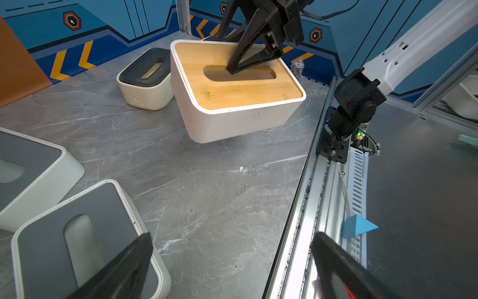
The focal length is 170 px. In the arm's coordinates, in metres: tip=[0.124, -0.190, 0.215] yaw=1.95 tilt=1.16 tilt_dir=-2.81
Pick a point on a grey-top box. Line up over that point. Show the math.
Grey-top box: at (46, 246)
Spot straight below the gripper: (219, 275)
Gap right in the image ~ -0.217 m
Gap up in the image ~ 0.022 m
Image right, in the arm's axes = (cos(yaw), sin(yaw)) = (cos(1.95), sin(1.95)) = (-0.370, 0.929)
Image up, in the arm's axes = (-sin(yaw), cos(yaw)) = (-0.929, -0.370)
Move = gap right * image right + gap up * image up = -0.217 * (-0.370, 0.929) + 0.022 * (-0.929, -0.370) = (0.060, -0.210) m
New position = tip + move = (0.124, -0.190) + (0.060, -0.210) = (0.184, -0.400) m
Distance to move = sqrt(0.060**2 + (-0.210)**2) = 0.218 m
Lined up before the move (within 0.02 m)? 0.218 >= 0.02, so no
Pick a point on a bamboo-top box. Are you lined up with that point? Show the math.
Bamboo-top box: at (240, 90)
Spot straight below the gripper: (219, 275)
Gap right in the image ~ 0.010 m
Gap up in the image ~ 0.161 m
Image right, in the arm's axes = (cos(yaw), sin(yaw)) = (cos(1.95), sin(1.95)) = (-0.370, 0.929)
Image up, in the arm's axes = (-sin(yaw), cos(yaw)) = (-0.929, -0.370)
Move = gap right * image right + gap up * image up = 0.010 * (-0.370, 0.929) + 0.161 * (-0.929, -0.370) = (-0.153, -0.050) m
New position = tip + move = (0.124, -0.190) + (-0.153, -0.050) = (-0.029, -0.240) m
Distance to move = sqrt((-0.153)**2 + (-0.050)**2) = 0.161 m
Lined up (within 0.02 m)? 0.161 >= 0.02, so no
